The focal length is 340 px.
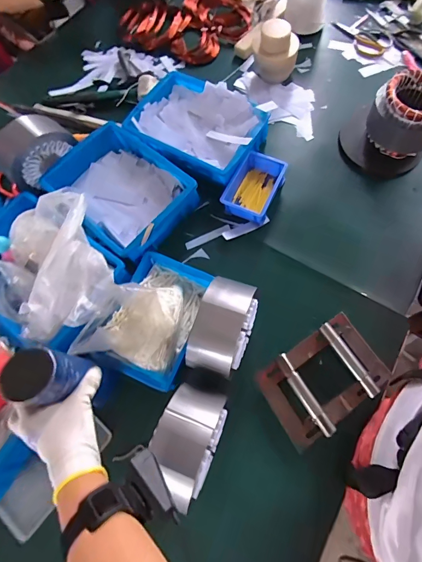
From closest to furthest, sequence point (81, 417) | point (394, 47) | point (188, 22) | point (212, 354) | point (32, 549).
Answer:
point (81, 417) < point (212, 354) < point (32, 549) < point (394, 47) < point (188, 22)

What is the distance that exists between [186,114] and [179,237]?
1.005ft

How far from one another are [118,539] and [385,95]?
32.20 inches

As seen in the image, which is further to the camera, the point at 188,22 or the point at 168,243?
the point at 188,22

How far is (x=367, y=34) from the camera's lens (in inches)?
32.96

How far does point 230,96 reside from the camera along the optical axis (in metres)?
0.717

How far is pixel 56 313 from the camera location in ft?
1.971

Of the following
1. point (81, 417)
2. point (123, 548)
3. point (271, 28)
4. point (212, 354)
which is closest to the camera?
point (123, 548)

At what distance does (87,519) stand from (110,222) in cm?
50.4

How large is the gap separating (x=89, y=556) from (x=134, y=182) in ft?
1.978

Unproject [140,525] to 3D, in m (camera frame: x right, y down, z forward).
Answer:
(-0.064, 0.231, 0.383)

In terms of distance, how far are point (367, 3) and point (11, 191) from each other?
1122mm

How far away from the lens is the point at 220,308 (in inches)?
20.69

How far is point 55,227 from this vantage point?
25.38 inches

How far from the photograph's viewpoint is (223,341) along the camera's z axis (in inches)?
20.97

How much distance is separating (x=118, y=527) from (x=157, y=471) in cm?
6.0

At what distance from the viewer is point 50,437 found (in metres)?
0.456

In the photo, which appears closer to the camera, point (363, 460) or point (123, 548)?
point (123, 548)

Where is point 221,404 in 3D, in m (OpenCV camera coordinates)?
(0.021, 0.181, 0.557)

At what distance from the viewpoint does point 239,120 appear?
2.384 ft

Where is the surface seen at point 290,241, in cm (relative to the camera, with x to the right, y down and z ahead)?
(17.8, -9.3, 73.3)

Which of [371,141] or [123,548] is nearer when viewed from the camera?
[123,548]

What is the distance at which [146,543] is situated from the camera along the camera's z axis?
368 millimetres
